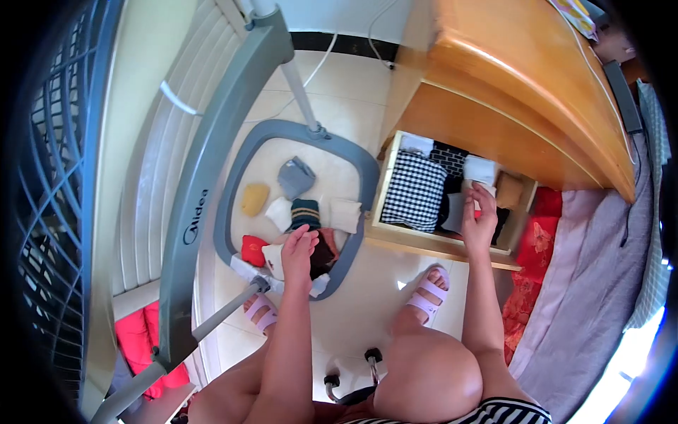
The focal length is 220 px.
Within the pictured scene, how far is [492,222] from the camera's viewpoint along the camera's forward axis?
0.329 meters

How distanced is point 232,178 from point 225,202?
0.072 m

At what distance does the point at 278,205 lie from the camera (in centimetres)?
55.8

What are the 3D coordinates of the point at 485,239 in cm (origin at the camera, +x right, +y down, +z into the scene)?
(25.3, 4.7, 33.2)

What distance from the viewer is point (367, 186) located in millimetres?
560

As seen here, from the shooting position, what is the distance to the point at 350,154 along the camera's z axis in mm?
554

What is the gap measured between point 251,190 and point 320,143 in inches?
8.79

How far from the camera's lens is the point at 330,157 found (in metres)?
0.584

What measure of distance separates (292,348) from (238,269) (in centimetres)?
34.7

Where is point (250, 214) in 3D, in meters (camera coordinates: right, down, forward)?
(-0.258, 0.002, 0.551)

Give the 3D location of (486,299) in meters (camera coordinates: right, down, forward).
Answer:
(0.252, 0.154, 0.308)

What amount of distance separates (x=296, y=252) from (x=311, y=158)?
30.5 centimetres

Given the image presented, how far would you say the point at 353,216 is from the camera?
0.544m

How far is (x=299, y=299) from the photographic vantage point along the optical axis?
0.350 metres

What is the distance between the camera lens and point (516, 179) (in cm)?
44.8

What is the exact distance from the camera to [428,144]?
17.08 inches

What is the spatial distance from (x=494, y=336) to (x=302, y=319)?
0.341m
